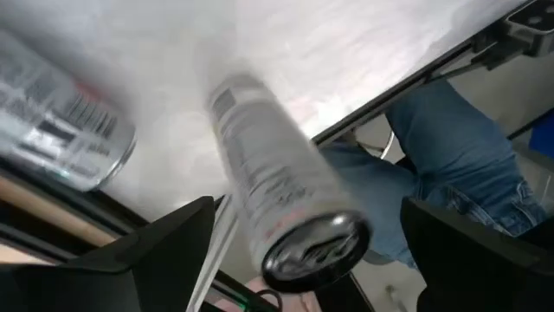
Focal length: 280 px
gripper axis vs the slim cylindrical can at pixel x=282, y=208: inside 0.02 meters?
yes
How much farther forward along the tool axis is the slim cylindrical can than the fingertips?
roughly 0.007 meters
